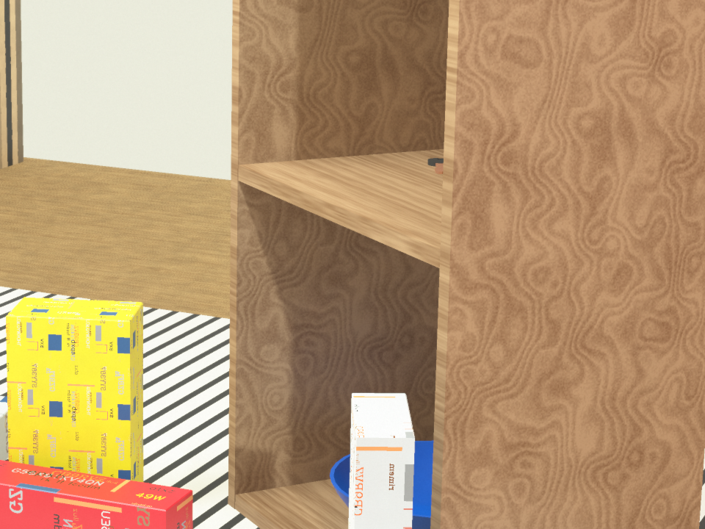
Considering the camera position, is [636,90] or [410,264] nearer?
[636,90]

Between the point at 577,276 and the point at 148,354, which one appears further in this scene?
the point at 148,354

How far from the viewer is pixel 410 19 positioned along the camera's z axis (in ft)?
5.03

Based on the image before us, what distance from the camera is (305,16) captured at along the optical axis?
148.8 cm

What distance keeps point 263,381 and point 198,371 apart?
0.38 metres

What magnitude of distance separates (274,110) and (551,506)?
0.39 m

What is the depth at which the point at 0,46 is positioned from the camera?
6.23 metres

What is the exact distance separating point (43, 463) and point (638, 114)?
0.57 meters

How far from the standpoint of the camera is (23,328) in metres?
1.51

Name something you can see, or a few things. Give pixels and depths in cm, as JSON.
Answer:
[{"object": "key", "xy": [437, 164], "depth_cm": 149.6}]

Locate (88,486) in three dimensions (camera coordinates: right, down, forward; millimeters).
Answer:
(-202, 170, 1484)

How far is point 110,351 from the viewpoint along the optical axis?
151.3 cm

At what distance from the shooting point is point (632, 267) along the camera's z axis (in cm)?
129.2

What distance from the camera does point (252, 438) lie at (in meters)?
1.55

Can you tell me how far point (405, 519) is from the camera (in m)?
1.20

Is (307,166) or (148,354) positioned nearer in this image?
(307,166)

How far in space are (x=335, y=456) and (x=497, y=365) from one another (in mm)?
363

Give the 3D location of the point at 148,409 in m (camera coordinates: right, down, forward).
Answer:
(-0.189, 0.135, 1.797)
